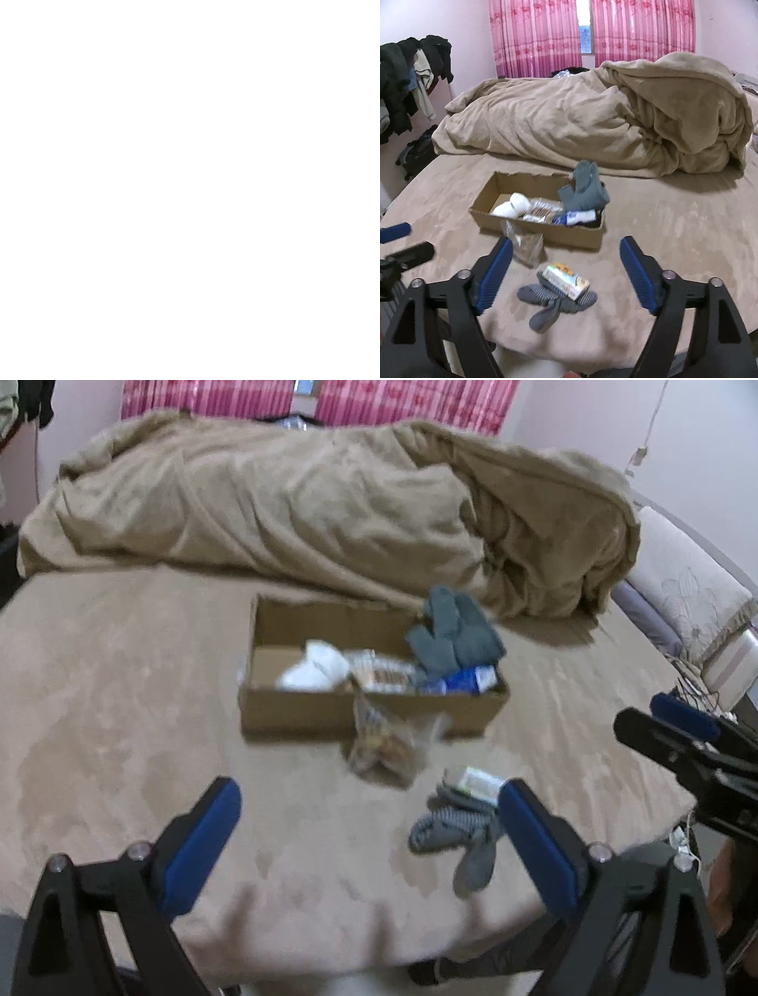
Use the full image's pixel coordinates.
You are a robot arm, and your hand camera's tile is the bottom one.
Q: For this image, determine the depth of the white sock roll at pixel (316, 669).
A: around 31.0 centimetres
Q: What's the camera-distance offset of the spot at (528, 635) beyond the shallow cardboard box at pixel (305, 716)?
A: around 30.8 centimetres
Q: Find the depth of the spot at (191, 449).
A: around 38.0 centimetres
Q: Give me the range from the camera to the spot at (195, 863).
A: around 7.3 centimetres
Q: Of the blue-white pack at pixel (464, 680) and the spot at (213, 892), which lies nearer to the camera?
A: the spot at (213, 892)
Q: Which one is more in the foreground, the spot at (105, 822) or the spot at (210, 692)?
A: the spot at (105, 822)
